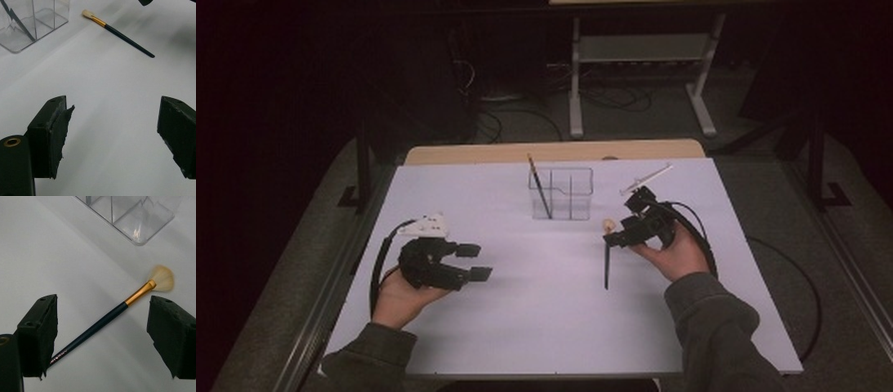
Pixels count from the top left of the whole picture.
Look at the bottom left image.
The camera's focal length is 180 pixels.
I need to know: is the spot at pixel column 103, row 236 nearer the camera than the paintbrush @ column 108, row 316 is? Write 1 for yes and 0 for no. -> 0
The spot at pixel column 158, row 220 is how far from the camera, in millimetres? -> 200
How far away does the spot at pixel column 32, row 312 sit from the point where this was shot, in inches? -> 3
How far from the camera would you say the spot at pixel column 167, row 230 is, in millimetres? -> 200
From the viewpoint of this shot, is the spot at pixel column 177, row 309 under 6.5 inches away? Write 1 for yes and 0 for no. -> 1
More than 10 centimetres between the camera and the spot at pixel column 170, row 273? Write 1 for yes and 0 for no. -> 1
